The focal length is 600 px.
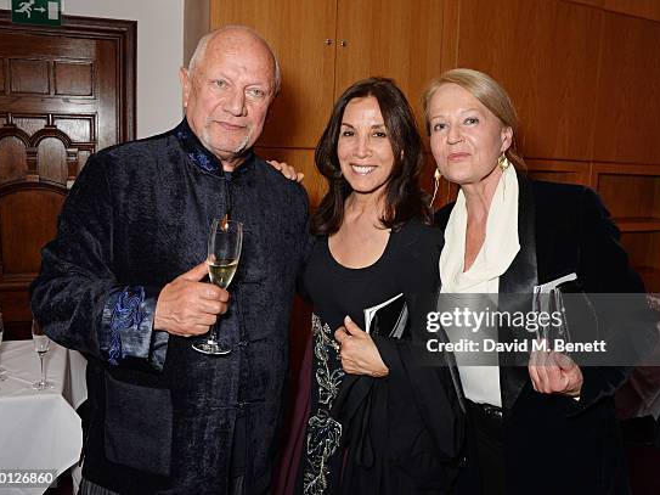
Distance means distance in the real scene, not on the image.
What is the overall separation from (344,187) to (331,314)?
45 cm

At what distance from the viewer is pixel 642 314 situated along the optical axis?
1.48 m

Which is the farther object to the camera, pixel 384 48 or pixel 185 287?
pixel 384 48

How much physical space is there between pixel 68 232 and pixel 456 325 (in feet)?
3.26

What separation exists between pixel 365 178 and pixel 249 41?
507 millimetres

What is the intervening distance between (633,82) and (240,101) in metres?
3.25

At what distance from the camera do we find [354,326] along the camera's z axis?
5.28ft

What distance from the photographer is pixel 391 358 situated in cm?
160

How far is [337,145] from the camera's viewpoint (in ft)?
6.09

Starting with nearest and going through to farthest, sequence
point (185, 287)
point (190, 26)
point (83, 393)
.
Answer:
point (185, 287)
point (83, 393)
point (190, 26)

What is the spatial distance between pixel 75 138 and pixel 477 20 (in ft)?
7.96

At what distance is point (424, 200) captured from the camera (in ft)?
6.06

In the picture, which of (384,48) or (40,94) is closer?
(384,48)

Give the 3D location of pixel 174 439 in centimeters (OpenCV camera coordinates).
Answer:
(-36, 45, 142)

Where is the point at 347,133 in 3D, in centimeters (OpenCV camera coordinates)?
(5, -34, 180)

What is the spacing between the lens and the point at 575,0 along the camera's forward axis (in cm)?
348

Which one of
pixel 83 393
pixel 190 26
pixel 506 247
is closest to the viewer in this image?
pixel 506 247

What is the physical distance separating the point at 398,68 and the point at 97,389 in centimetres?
217

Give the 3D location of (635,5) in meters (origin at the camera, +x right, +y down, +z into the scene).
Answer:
(1.91, -1.51, 3.72)

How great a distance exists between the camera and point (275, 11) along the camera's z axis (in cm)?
269

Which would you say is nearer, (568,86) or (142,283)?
(142,283)

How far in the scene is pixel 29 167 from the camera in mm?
3654

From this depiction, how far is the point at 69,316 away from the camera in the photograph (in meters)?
1.33
